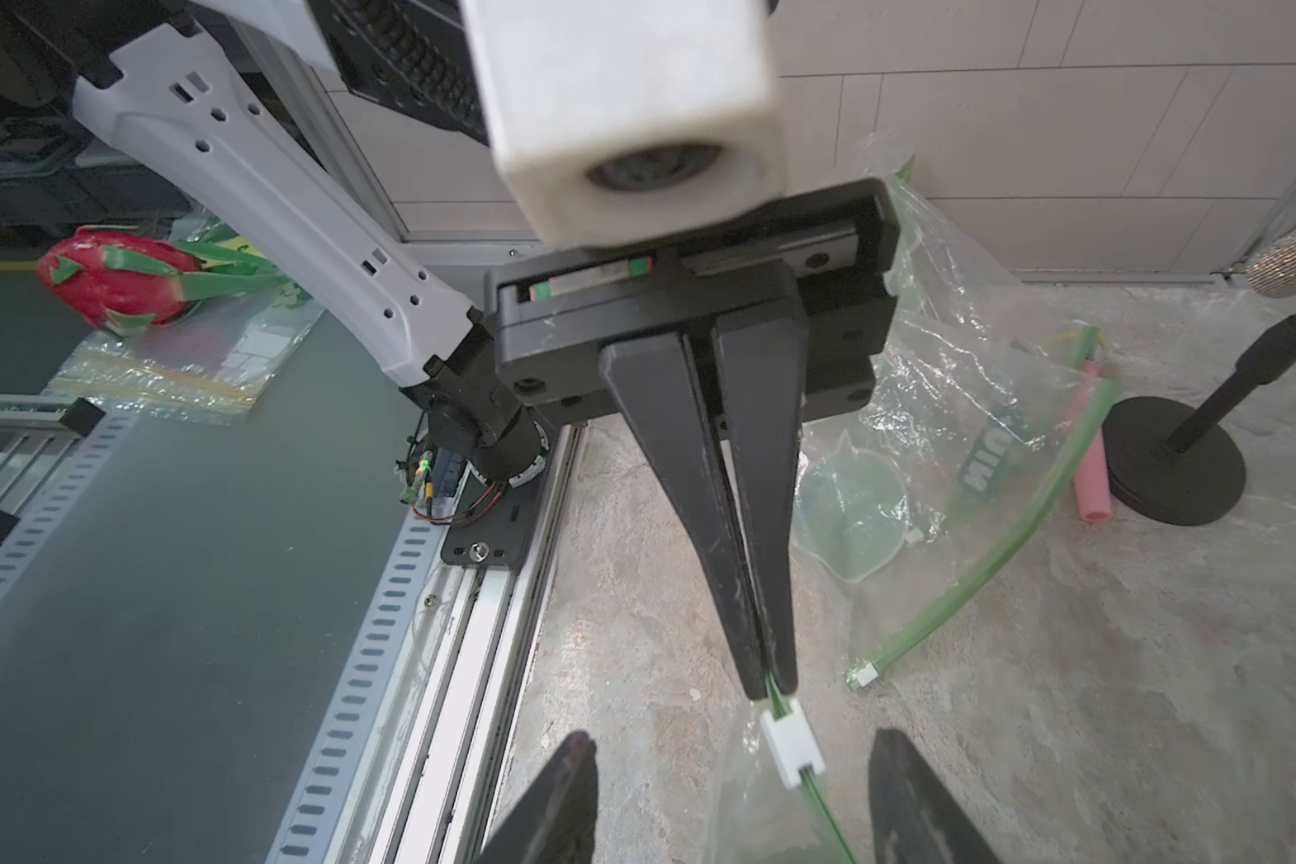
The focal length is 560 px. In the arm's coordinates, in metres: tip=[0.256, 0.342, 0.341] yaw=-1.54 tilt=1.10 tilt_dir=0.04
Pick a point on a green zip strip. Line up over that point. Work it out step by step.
Green zip strip: pixel (895, 650)
Spot straight below the gripper: (743, 844)
Offset right in the picture ≈ 0.107 m
Offset up in the picture ≈ 0.106 m
Picture right, in the arm's axes = (cos(yaw), sin(yaw)) = (cos(-1.54), sin(-1.54)) = (0.031, -1.000)
Picture up, in the arm's axes = (-sin(yaw), cos(yaw)) = (1.000, 0.031)
Move = offset right × picture right + offset up × picture up = 0.107 × (0.031, -1.000) + 0.106 × (1.000, 0.031) = (0.109, -0.104) m
Goal = tip + move = (0.256, 0.342) + (0.109, -0.104) = (0.365, 0.238) m
Length of the move = √(0.109² + (-0.104)²) = 0.151 m
Lined up before the move (within 0.02 m)? 0.151 ≥ 0.02, so no
